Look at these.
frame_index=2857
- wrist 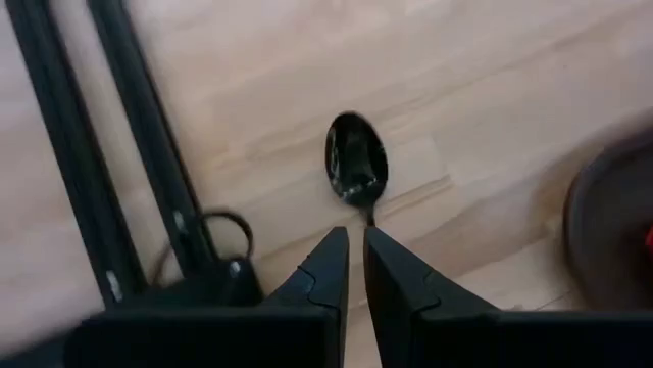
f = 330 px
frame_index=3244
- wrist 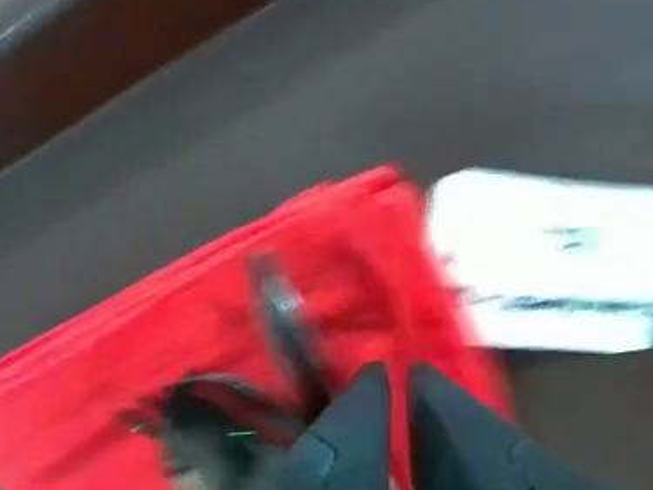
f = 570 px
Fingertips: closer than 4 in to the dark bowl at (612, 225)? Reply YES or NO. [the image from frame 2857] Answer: NO.
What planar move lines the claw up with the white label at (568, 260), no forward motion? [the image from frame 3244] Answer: 1.4 in to the right, then 0.8 in up.
